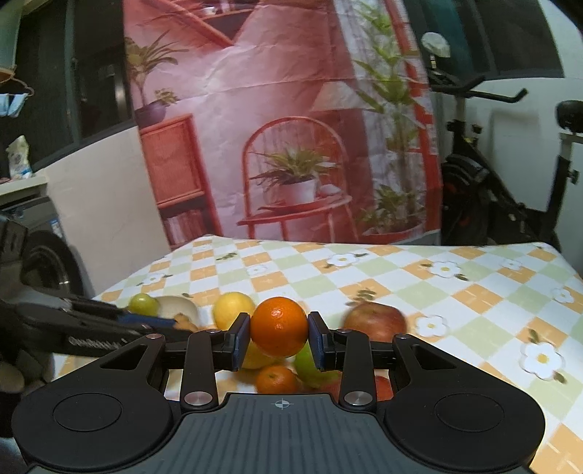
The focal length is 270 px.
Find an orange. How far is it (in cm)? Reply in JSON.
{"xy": [278, 326], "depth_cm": 13.2}
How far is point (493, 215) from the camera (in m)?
0.954
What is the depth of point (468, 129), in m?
0.954
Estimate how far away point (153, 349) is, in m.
0.079
